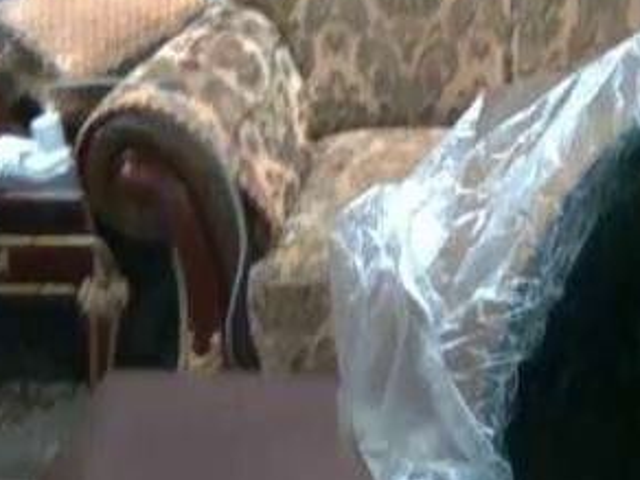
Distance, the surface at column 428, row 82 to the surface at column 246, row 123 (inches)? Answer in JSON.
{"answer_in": 20.5}
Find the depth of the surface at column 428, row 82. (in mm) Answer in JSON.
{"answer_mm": 1853}
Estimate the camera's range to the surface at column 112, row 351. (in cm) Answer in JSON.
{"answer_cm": 165.9}
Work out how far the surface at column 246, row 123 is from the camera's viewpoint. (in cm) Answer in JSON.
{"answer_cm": 160.1}
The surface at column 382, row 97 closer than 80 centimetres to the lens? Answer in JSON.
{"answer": false}
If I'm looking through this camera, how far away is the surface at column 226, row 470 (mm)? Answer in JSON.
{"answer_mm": 906}
